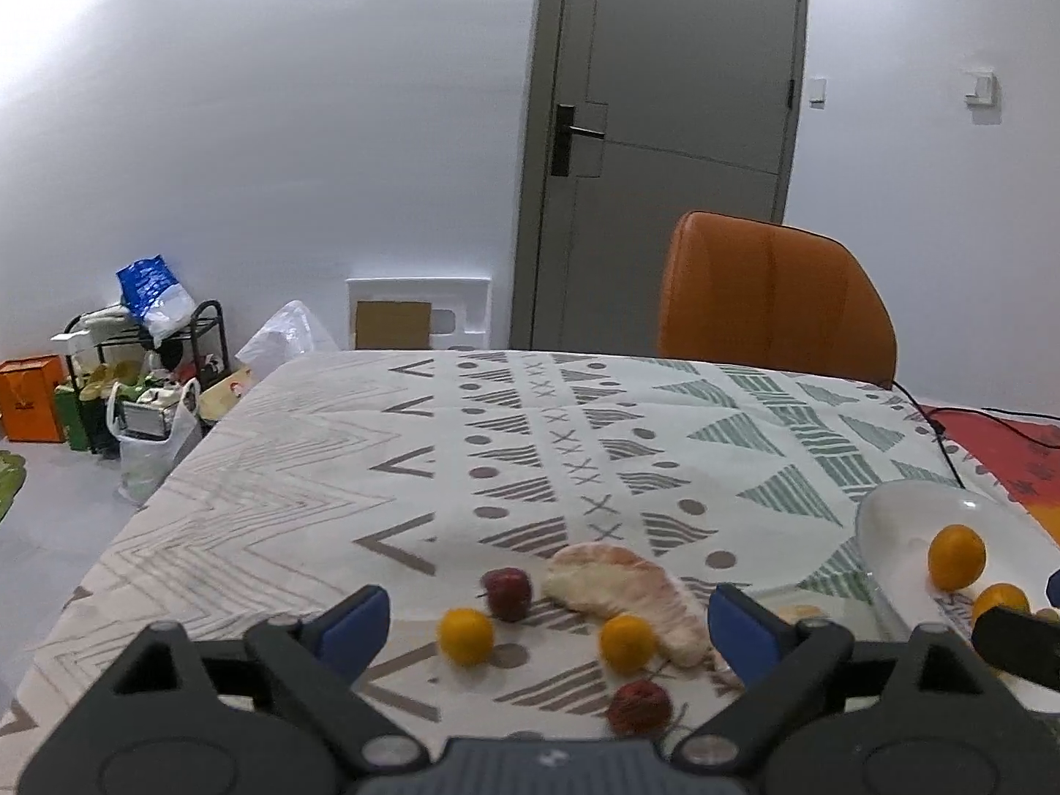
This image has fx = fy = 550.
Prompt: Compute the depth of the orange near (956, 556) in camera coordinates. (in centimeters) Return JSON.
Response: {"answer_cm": 25.8}

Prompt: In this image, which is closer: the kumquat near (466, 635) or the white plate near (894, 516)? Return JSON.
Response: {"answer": "kumquat"}

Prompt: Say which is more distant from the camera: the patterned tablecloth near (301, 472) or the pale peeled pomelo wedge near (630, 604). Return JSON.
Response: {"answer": "patterned tablecloth"}

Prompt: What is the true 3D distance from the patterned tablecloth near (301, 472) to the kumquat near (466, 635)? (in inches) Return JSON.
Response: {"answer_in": 7.1}

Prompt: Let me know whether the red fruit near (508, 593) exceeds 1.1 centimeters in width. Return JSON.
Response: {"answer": true}

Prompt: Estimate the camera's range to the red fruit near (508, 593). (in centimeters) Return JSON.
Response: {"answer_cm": 24.0}

